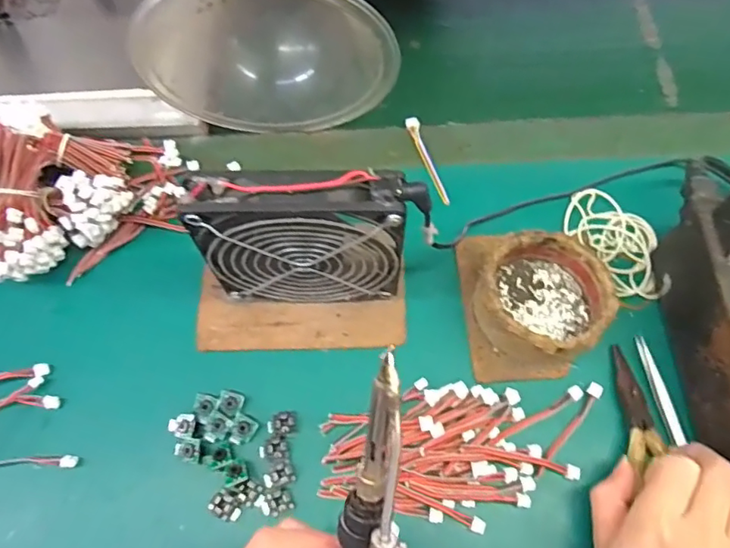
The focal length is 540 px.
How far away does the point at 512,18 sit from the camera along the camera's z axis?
1.688 feet

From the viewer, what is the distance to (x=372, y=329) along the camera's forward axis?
14.81 inches

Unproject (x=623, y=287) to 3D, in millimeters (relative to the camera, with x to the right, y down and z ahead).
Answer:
(183, 9, 382)

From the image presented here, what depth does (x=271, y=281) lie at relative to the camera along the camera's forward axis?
0.347 metres

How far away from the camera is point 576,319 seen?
372 mm

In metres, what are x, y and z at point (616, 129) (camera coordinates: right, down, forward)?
(0.208, -0.120, 0.445)

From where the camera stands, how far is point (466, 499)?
32.6 centimetres

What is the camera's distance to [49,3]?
528 mm

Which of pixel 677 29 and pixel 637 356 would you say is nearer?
pixel 637 356

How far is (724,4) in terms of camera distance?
0.527m

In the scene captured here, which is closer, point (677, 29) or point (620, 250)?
point (620, 250)

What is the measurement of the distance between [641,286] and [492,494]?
18.4cm

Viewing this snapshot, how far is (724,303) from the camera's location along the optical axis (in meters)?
0.313

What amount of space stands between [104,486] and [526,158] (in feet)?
2.524

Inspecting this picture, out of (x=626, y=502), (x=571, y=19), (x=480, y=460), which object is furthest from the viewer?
(x=571, y=19)

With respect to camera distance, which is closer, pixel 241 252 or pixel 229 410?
pixel 241 252

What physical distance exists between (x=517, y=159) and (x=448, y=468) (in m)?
0.257

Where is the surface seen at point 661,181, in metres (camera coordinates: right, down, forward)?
(0.236, -0.074, 0.429)

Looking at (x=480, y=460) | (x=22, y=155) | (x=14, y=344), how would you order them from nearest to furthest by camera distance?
(x=480, y=460) < (x=22, y=155) < (x=14, y=344)

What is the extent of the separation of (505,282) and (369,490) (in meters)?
0.217

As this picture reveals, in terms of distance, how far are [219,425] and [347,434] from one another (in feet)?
0.266

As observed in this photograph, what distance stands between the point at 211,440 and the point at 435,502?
0.144 meters

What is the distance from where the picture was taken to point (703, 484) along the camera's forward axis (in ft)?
0.922
